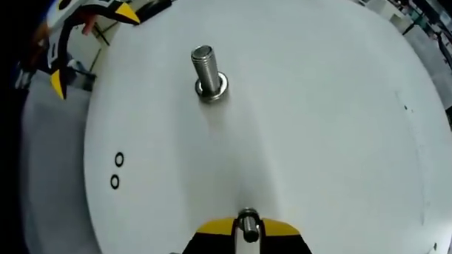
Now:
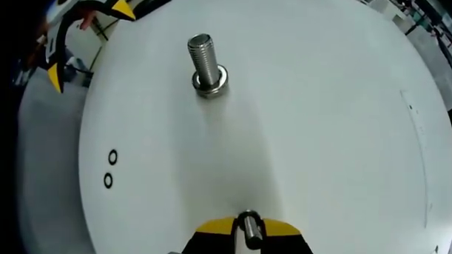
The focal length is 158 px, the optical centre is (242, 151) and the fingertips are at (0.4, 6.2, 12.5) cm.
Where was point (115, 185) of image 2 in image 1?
[122, 186]
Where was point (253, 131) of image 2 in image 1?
[252, 135]
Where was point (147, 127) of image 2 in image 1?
[152, 131]
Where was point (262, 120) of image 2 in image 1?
[260, 124]
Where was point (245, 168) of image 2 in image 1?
[244, 170]
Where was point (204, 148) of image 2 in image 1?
[206, 151]
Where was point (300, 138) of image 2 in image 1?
[297, 140]
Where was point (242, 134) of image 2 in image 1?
[241, 138]
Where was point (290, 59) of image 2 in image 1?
[288, 64]
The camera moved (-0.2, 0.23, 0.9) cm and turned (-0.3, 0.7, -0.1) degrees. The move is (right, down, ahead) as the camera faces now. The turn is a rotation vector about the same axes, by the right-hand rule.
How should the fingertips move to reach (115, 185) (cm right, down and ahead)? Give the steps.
Same point in image 1: (122, 186)
Lens distortion: too large to triangulate
Depth by eye ≈ 13.6 cm
Right of the camera ≈ -14.7 cm
Down from the camera ≈ 4.0 cm
From the fingertips = (right, down, depth) − fingertips = (-14.7, 4.0, 13.6) − (0.4, 6.2, 12.5) = (-15.1, -2.2, 1.1) cm
Between the fingers? no
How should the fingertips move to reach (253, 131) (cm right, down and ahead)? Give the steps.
Same point in image 1: (252, 135)
Lens distortion: small
With the camera's turn undone = (252, 135) rotated by (0.3, -0.7, 0.1) degrees = (250, 134)
Parallax in x = 250 − 253 = -3 px, too small to triangulate
Depth by eye ≈ 14.7 cm
Right of the camera = (x − centre x) × depth / focal length = (253 − 242) × 14.7 / 158 = 1.0 cm
Down from the camera = (y − centre y) × depth / focal length = (131 − 151) × 14.7 / 158 = -1.9 cm
From the fingertips = (right, down, depth) − fingertips = (1.0, -1.9, 14.7) − (0.4, 6.2, 12.5) = (0.6, -8.1, 2.2) cm
Between the fingers? no
